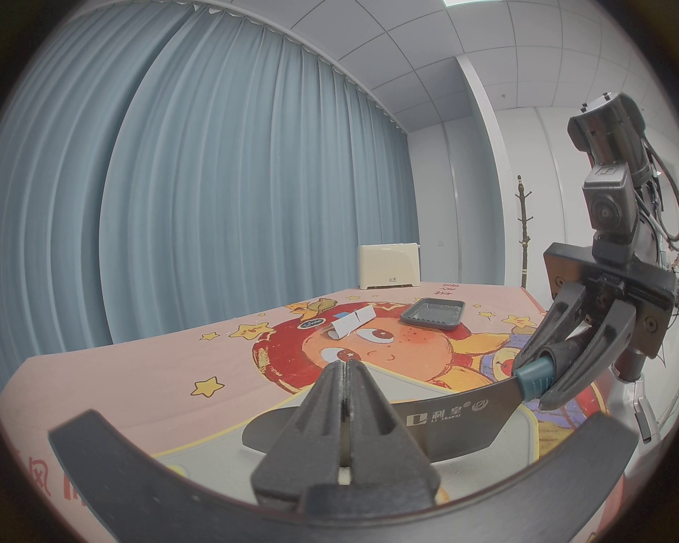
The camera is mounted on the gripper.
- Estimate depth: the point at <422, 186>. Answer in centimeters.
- 260.8 cm
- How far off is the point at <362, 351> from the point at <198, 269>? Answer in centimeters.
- 80.1 cm
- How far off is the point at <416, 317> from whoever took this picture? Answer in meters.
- 0.331 m
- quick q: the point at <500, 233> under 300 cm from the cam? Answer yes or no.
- yes
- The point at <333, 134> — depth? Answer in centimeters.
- 130.5 cm
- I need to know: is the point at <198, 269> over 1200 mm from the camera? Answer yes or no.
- no
